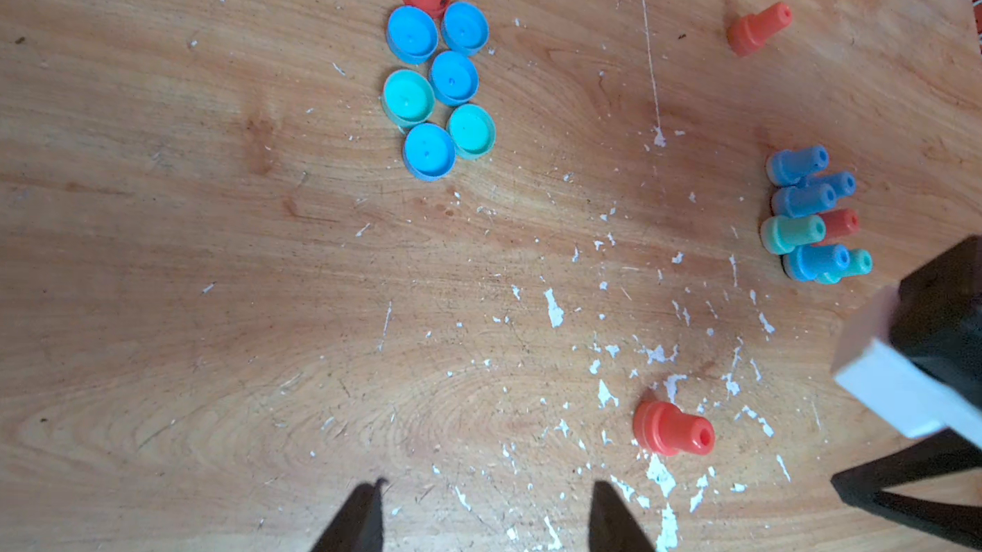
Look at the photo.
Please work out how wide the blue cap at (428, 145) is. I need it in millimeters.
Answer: 28 millimeters
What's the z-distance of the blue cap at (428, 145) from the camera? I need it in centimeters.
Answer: 23.7 centimeters
